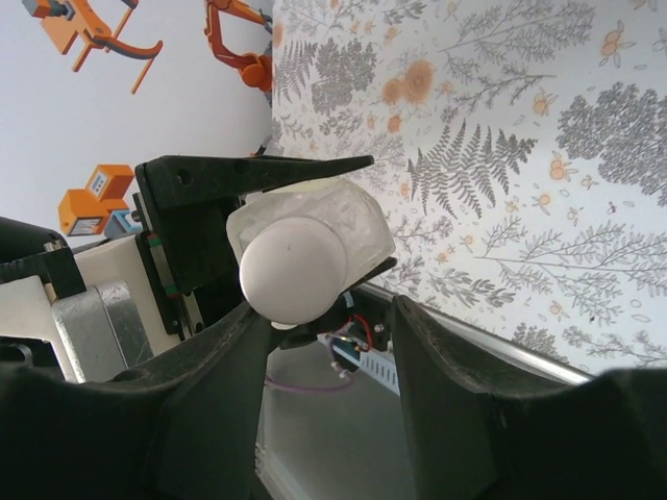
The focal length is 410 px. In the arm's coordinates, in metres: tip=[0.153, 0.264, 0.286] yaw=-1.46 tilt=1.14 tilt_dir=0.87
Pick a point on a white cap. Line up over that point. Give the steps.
White cap: pixel (295, 270)
Spot straight below the gripper: (643, 245)
Error right in the picture ~ 0.011 m, ignoring height (the point only appears left of the landing spot because of the viewpoint)
Error up in the picture ~ 0.015 m, ignoring height (the point only appears below the landing spot because of the viewpoint)
Picture right, in the arm's axes = (cos(yaw), sin(yaw)) = (cos(-1.46), sin(-1.46)) = (0.111, -0.994)
Picture up, in the arm's axes = (-sin(yaw), cos(yaw)) = (0.994, 0.111)
Move = error right * picture right + error up * picture up = 0.011 * (0.111, -0.994) + 0.015 * (0.994, 0.111) = (0.016, -0.009) m
Goal = tip + move = (0.153, 0.264) + (0.016, -0.009) = (0.169, 0.255) m
Distance to move = sqrt(0.016**2 + (-0.009)**2) = 0.018 m
Lined up before moving (within 0.02 m)? 0.018 < 0.02, so yes
